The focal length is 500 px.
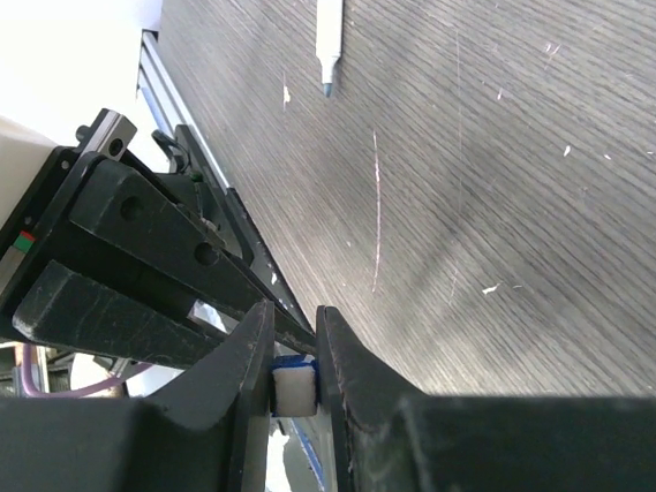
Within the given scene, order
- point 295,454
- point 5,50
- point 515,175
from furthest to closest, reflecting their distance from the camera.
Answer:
point 5,50
point 295,454
point 515,175

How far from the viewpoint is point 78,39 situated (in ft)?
1.95

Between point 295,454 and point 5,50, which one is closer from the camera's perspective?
point 295,454

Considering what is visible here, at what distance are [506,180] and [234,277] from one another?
0.11 metres

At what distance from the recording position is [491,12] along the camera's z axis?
0.19 metres

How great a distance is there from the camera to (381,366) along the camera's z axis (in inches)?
3.74

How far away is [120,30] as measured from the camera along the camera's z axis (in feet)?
2.01

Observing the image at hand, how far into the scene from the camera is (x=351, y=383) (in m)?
0.09

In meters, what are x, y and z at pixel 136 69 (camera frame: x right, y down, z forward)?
(-0.255, -0.234, 0.653)

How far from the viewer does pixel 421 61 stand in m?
0.22

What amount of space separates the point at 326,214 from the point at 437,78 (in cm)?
10.5

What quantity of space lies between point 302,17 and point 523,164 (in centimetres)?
18.6

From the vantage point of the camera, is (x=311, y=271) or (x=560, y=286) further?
(x=311, y=271)

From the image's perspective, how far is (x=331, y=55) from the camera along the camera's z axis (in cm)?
27.3

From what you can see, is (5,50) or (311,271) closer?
(311,271)

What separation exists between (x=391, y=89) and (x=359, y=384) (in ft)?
0.60

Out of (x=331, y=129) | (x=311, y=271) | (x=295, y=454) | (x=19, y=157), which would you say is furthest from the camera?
(x=295, y=454)

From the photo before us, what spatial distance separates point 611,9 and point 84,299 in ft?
0.59

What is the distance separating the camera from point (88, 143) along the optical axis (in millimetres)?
163

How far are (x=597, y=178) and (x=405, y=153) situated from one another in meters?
0.09

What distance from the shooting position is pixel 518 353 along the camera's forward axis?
0.19 metres

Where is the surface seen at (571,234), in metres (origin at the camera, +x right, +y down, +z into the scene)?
(0.080, -0.004, 0.167)

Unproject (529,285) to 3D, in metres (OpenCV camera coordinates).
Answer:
(0.072, 0.014, 0.181)
